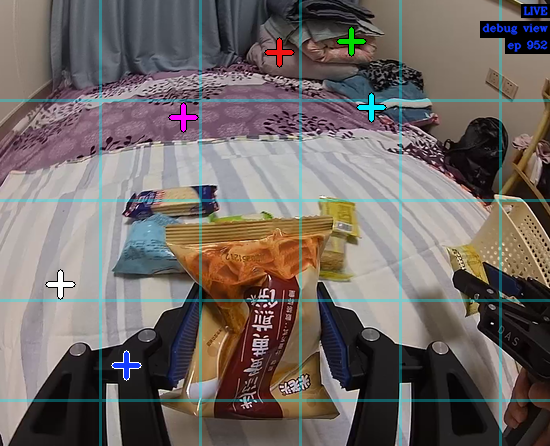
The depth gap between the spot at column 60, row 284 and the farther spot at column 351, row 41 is 33 in.
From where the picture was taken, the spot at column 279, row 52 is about 42 in away.
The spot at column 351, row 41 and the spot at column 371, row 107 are 18 in apart.
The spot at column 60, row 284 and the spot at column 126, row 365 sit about 9 in from each other.
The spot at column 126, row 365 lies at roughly 2 in from the camera.
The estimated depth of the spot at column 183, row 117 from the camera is 26 in.
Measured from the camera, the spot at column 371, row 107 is 40 in away.
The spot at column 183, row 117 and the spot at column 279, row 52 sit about 30 in from each other.
